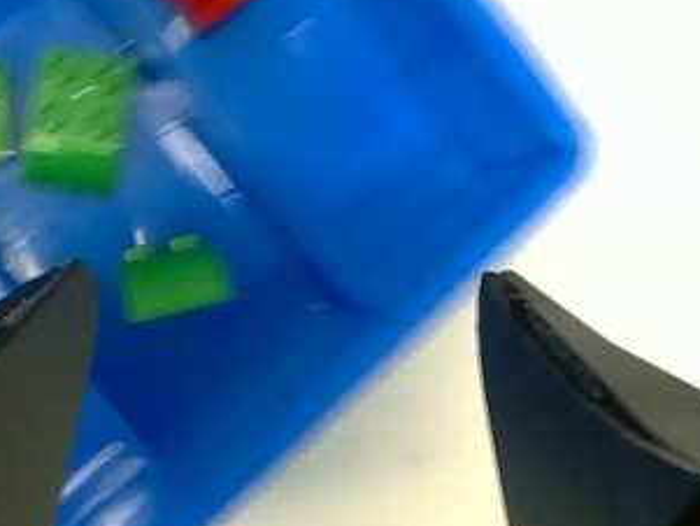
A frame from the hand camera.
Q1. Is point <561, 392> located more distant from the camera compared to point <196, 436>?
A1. Nope

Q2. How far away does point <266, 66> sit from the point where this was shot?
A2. Approx. 35.0 centimeters

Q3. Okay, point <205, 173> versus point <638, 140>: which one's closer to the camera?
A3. Point <205, 173>

